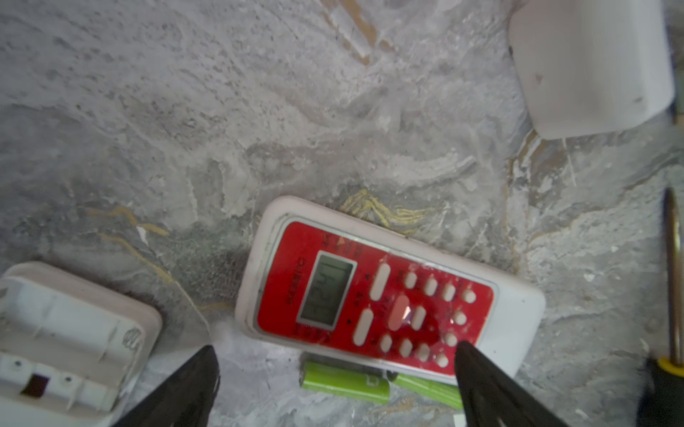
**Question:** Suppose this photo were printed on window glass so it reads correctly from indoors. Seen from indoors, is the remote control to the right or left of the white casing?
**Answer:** right

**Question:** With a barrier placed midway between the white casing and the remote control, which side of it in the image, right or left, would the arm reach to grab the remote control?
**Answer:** right

